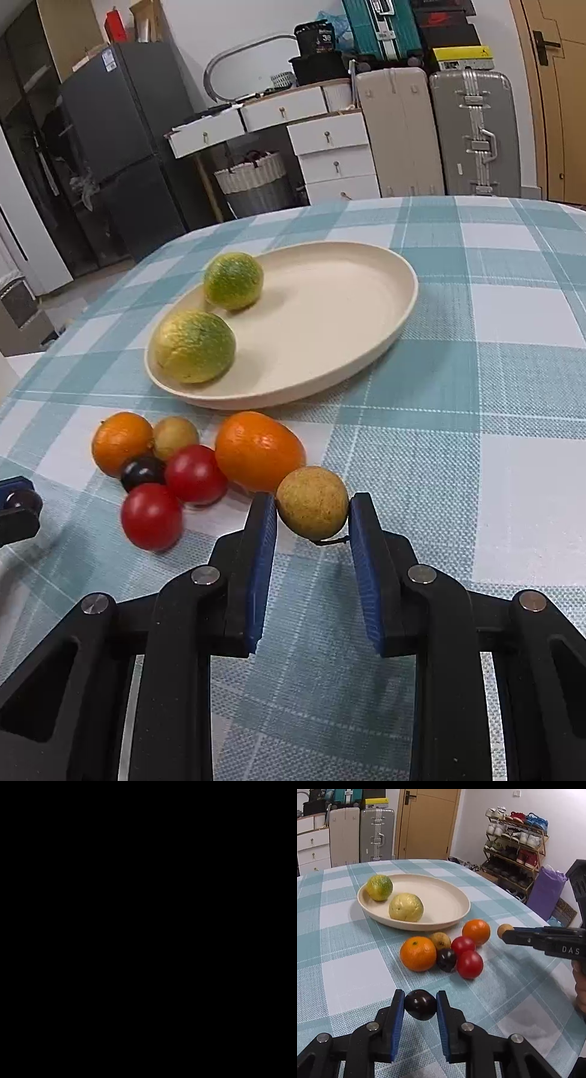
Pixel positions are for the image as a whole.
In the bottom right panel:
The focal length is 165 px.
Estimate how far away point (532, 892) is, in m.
1.416
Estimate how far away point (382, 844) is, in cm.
158.5
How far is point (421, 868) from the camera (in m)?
0.544
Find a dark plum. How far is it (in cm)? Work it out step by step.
Location: (420, 1004)
Endpoints: (407, 994), (434, 1015)
Apparent size = √((434 - 407)² + (1015 - 994)²) = 34 px
Physical size ≈ 2.5 cm
Distance = focal length · physical size / apparent size = 165 · 2.5 / 34 = 12.1 cm
